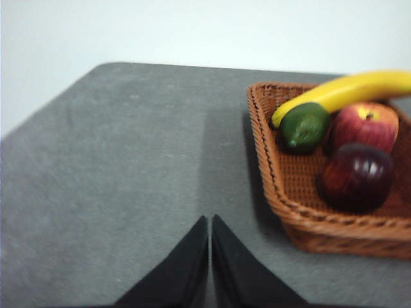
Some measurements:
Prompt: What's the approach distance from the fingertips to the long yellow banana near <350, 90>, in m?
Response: 0.292

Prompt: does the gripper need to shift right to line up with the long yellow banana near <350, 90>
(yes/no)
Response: yes

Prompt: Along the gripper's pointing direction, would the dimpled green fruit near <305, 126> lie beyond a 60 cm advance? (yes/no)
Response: no

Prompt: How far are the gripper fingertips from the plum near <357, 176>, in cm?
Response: 18.8

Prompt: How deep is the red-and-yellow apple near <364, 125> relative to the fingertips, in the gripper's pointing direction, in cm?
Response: 20.0

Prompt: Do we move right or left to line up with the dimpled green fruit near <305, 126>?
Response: right

